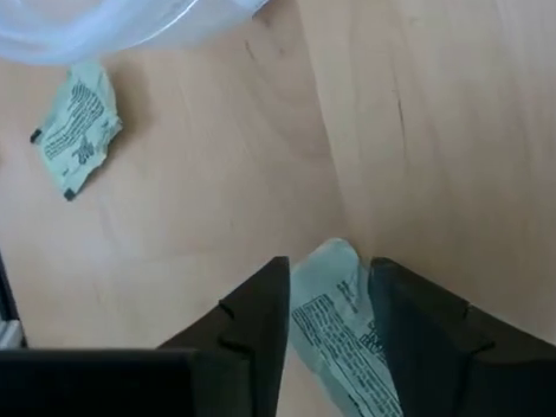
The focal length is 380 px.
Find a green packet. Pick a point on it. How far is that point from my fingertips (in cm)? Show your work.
Where the fingertips would meet: pixel (330, 271), depth ≈ 10.9 cm
Green packet: pixel (335, 313), depth ≈ 10.3 cm
Ahead = object depth − fingertip depth = 10.3 − 10.9 = -0.6 cm
Right of the fingertips ≈ 0.1 cm
Down from the fingertips ≈ 1.0 cm
Distance = √(ahead² + right² + down²) = √((-0.6)² + 0.1² + 1.0²) = 1.2 cm
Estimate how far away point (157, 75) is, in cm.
11.1
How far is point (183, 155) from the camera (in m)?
0.112
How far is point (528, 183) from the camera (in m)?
0.083
